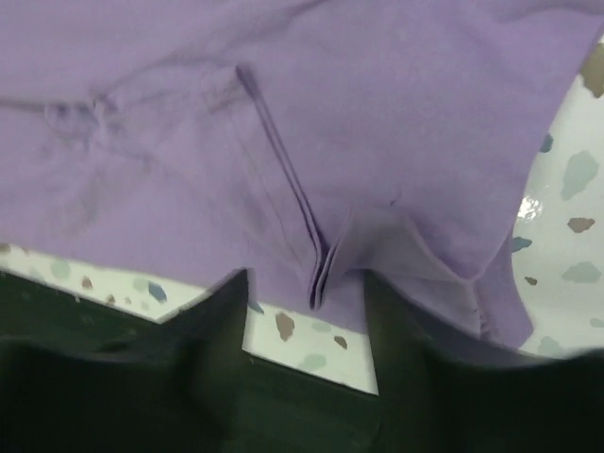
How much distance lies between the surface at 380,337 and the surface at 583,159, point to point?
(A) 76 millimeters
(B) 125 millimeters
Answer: B
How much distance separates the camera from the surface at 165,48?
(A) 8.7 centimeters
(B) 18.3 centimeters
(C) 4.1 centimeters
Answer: B
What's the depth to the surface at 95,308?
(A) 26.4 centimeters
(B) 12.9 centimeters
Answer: A
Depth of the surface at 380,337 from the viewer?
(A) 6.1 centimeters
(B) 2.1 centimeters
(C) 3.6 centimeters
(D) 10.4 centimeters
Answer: D
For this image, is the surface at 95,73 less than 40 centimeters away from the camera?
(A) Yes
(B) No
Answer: A
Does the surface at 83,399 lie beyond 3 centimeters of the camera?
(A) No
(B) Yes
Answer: B
